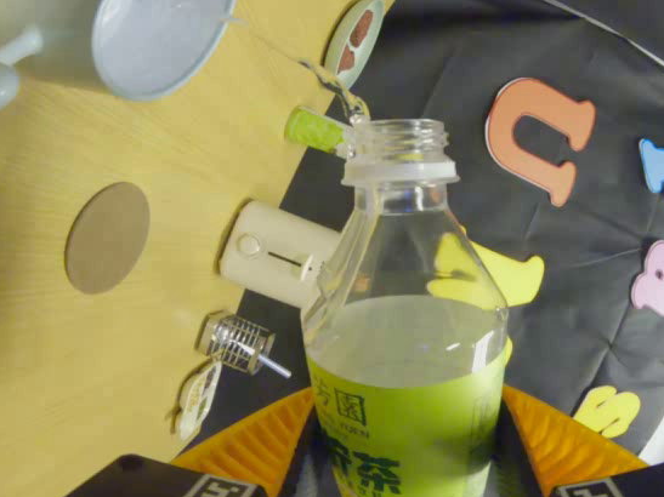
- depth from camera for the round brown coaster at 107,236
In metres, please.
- 0.346 metres
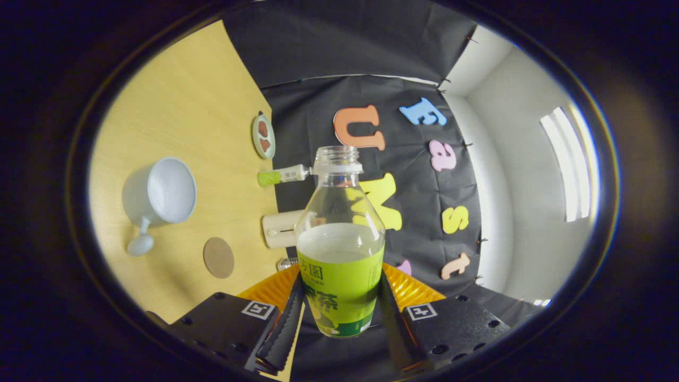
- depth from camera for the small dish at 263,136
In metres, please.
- 0.663 metres
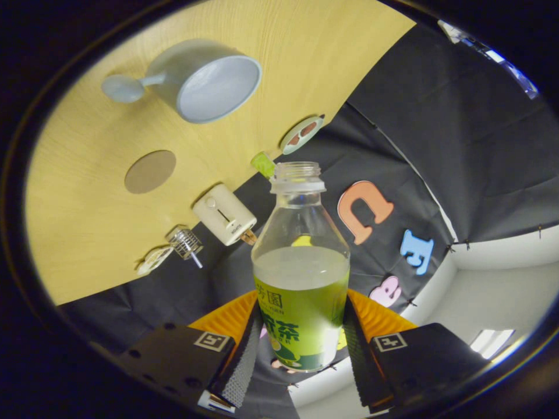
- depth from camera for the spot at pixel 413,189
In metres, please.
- 0.934 metres
